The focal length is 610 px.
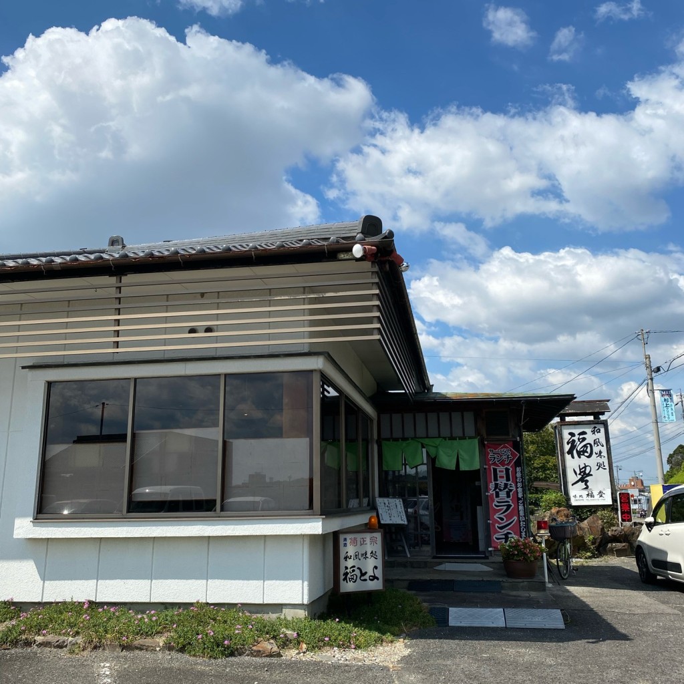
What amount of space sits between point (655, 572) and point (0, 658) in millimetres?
10393

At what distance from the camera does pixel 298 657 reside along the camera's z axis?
238 inches

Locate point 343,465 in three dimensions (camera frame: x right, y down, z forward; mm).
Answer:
(23, 1729, 8531)

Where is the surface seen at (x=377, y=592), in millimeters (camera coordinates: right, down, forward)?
(465, 3314, 8102)

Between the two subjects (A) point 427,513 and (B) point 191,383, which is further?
(A) point 427,513

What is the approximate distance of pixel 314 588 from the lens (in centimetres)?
696

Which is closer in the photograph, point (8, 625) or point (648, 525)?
point (8, 625)

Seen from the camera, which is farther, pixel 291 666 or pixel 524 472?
pixel 524 472

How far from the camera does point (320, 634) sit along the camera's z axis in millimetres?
6363

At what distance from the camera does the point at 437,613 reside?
318 inches

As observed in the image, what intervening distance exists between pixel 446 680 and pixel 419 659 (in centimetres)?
62

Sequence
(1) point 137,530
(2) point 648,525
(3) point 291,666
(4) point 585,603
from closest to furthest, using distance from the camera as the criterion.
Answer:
(3) point 291,666, (1) point 137,530, (4) point 585,603, (2) point 648,525

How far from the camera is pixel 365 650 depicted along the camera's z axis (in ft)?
20.6

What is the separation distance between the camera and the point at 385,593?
838 cm

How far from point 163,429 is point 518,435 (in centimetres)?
842

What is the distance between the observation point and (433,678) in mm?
5516

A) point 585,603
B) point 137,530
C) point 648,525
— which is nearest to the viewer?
point 137,530

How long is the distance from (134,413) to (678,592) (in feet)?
31.2

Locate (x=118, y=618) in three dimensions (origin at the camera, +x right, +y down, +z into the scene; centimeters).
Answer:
(-242, 299, 661)

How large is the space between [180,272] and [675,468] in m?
48.7

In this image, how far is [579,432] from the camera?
13898mm

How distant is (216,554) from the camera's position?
6.91 m

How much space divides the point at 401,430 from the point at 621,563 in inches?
261
